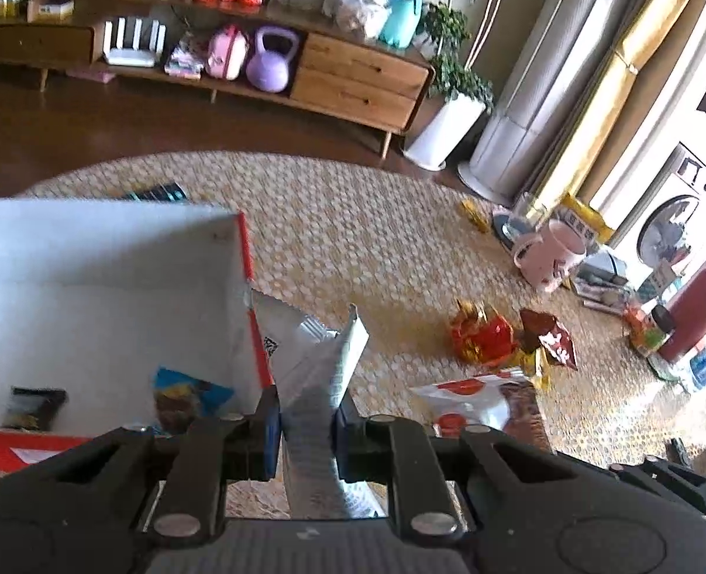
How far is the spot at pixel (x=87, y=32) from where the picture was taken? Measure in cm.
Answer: 127 centimeters
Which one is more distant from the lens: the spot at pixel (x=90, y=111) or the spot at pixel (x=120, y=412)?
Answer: the spot at pixel (x=90, y=111)
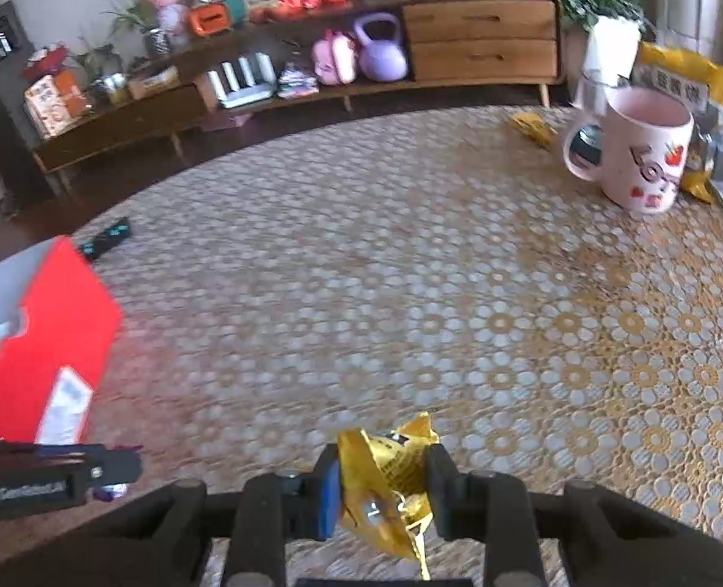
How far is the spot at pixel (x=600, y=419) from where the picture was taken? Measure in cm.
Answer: 24 centimeters
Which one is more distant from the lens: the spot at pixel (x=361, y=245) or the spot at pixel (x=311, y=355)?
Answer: the spot at pixel (x=361, y=245)
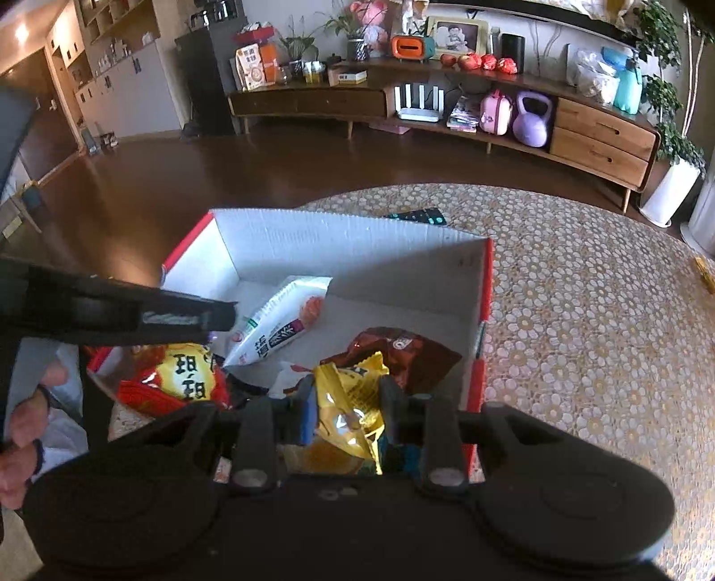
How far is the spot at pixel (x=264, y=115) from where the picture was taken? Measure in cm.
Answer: 188 centimeters
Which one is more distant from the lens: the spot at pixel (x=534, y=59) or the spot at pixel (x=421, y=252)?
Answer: the spot at pixel (x=534, y=59)
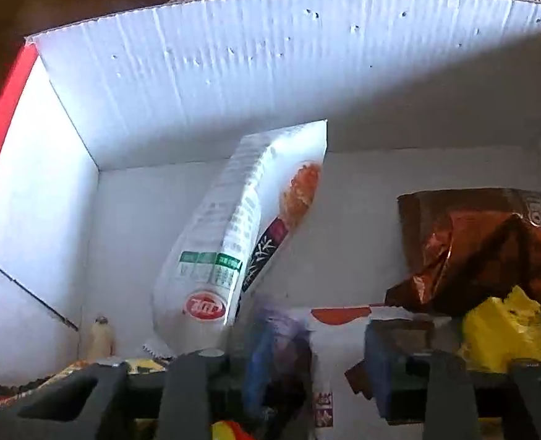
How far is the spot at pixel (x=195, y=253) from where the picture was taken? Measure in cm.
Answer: 19 centimeters
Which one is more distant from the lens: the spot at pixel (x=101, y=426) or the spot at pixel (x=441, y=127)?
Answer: the spot at pixel (x=441, y=127)
